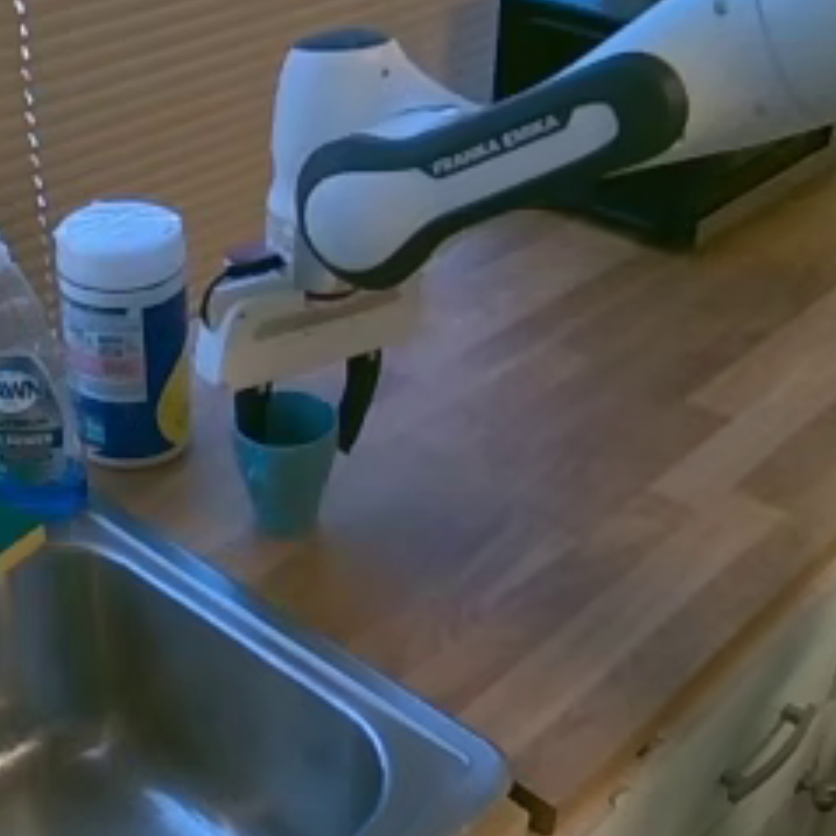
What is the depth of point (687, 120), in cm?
77.7
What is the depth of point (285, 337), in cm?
104.6
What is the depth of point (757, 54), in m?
0.755
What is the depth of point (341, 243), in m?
0.876
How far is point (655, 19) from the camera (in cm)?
78.6
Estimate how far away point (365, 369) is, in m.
1.122
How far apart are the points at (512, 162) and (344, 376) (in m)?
0.354
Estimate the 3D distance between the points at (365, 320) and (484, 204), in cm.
26.7
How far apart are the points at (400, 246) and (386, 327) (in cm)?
24.4
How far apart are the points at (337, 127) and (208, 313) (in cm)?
16.2
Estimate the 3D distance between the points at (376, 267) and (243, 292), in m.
0.161
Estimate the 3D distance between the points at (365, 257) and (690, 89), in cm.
21.5
